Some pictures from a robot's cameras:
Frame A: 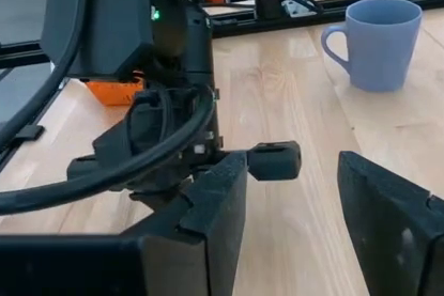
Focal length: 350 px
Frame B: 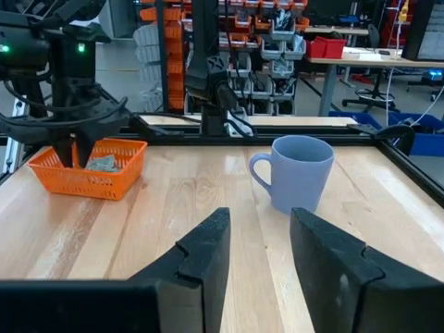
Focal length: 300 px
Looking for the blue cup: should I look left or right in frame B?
right
